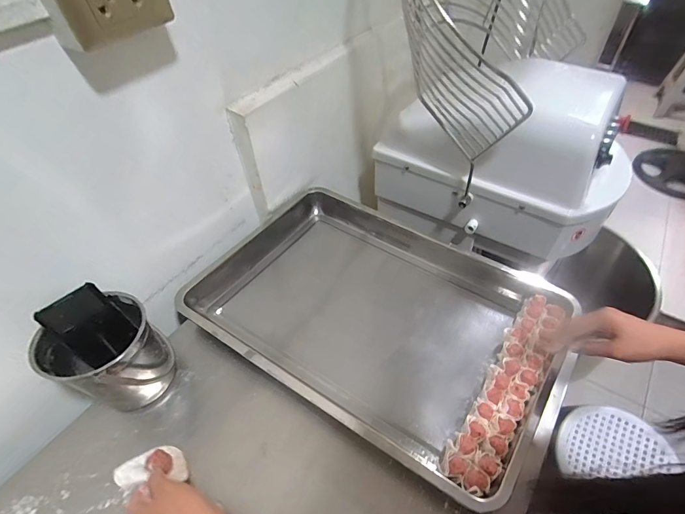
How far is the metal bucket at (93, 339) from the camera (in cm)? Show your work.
Edge pixels: (33, 315), (175, 374)
True size ≈ 22.3 cm
Apparent size = √((175 - 33)² + (374 - 315)²) = 154 px
Focal length ≈ 370 px
Distance = focal length × true size / apparent size = 370 × 22.3 / 154 = 53.6 cm
